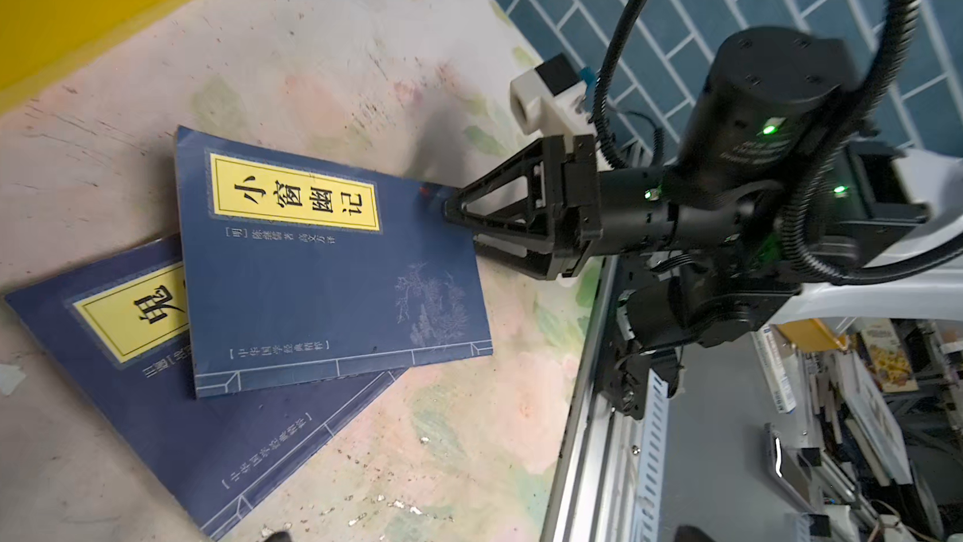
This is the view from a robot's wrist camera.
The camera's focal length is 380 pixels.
Dragging the emblem-marked navy book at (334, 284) to the left in the image: toward the centre or away from the centre? away from the centre
Viewed in portrait after a clockwise quarter-turn, does the emblem-marked navy book lie toward the top or bottom? top
